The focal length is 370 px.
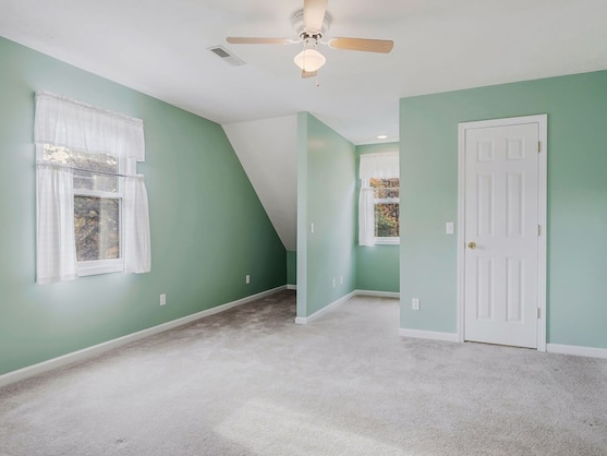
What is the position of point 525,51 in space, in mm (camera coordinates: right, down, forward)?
(1717, -1358, 2836)

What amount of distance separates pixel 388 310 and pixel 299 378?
2501 millimetres

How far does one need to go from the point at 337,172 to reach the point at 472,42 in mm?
2868

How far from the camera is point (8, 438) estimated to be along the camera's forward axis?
205 centimetres

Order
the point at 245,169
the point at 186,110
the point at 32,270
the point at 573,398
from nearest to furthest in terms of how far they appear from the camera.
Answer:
the point at 573,398
the point at 32,270
the point at 186,110
the point at 245,169

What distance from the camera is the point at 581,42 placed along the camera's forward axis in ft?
8.76

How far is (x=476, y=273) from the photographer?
362cm

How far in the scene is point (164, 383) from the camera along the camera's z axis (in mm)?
2737

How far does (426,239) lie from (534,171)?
3.79ft

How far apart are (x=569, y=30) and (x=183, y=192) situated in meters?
3.84

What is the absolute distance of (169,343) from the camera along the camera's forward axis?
3669mm

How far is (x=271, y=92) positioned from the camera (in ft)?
12.2

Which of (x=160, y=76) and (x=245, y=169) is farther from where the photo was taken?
(x=245, y=169)

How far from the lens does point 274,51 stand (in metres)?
2.84

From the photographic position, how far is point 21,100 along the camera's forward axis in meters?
2.86

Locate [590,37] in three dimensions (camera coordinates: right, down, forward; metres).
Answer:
(2.04, -1.35, 2.61)

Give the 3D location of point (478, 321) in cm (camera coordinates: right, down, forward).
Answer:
(173, 92, 362)

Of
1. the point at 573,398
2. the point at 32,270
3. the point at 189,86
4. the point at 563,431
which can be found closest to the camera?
the point at 563,431

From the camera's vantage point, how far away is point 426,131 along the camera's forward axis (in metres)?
3.83

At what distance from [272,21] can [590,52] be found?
8.06 ft

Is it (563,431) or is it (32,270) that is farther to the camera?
(32,270)

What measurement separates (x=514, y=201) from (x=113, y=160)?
12.6 ft

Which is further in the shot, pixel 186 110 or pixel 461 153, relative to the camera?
pixel 186 110
